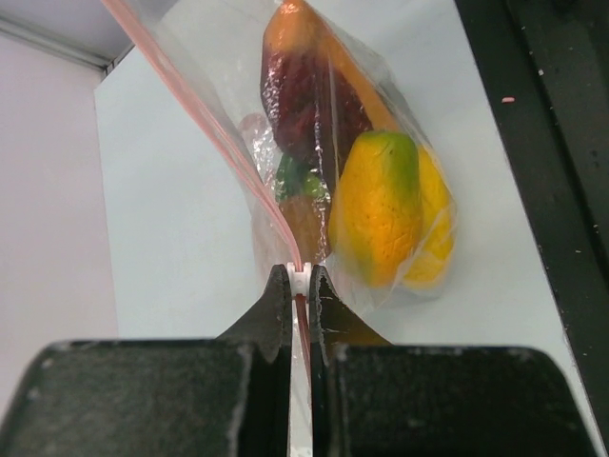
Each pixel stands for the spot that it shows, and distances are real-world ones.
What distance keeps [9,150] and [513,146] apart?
766mm

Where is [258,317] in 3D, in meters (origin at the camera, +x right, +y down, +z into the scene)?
(-0.012, 0.021, 0.093)

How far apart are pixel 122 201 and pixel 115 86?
0.239 m

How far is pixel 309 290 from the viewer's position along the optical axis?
11.5 centimetres

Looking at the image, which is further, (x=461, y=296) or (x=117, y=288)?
(x=117, y=288)

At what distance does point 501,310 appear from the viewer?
0.318 meters

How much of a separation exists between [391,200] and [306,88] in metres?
0.084

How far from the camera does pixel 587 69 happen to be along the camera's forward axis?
28.9cm

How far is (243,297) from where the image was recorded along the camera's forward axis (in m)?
0.504

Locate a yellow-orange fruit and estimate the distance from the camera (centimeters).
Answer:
[381,204], 22.8 centimeters

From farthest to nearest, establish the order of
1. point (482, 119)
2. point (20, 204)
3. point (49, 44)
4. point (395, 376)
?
point (49, 44) > point (20, 204) > point (482, 119) > point (395, 376)

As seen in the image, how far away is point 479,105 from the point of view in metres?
0.340

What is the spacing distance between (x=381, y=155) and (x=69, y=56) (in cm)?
82.7

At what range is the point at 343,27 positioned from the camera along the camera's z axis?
1.401 ft

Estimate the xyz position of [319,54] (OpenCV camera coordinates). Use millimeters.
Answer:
(7, -105, 220)

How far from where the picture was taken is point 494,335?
321 mm

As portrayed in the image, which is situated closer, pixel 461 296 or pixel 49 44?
pixel 461 296

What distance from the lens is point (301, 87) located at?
215 mm
